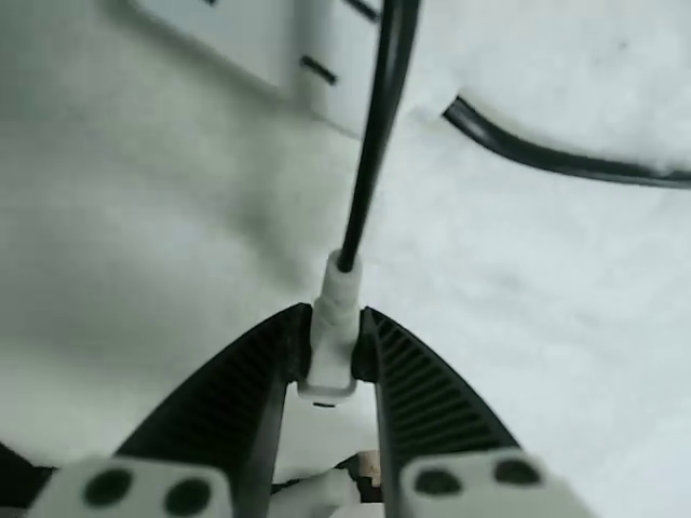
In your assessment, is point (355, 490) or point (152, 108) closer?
point (152, 108)

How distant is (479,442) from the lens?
3.38 inches

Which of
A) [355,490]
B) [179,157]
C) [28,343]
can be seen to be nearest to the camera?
[179,157]

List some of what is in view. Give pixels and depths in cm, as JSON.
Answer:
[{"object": "white two-prong plug", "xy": [333, 314], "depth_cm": 12.0}, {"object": "white outlet socket", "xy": [243, 38], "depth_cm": 9.1}]

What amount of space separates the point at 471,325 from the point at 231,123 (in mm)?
89

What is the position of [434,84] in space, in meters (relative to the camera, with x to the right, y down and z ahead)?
(0.016, -0.036, 0.099)

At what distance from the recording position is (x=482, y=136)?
0.10 m

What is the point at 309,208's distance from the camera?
0.12 meters

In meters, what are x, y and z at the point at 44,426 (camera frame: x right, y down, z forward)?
(-0.119, 0.064, 0.186)

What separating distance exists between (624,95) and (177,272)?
11.6 centimetres

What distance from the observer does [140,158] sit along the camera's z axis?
0.11 meters

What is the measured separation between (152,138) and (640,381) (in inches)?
6.57

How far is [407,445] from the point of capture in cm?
8.7

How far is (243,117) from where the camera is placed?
10.4 cm

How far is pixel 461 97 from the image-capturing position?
0.331 ft

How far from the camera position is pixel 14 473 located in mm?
199

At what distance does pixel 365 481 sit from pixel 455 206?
0.14m

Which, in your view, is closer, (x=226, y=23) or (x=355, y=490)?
(x=226, y=23)
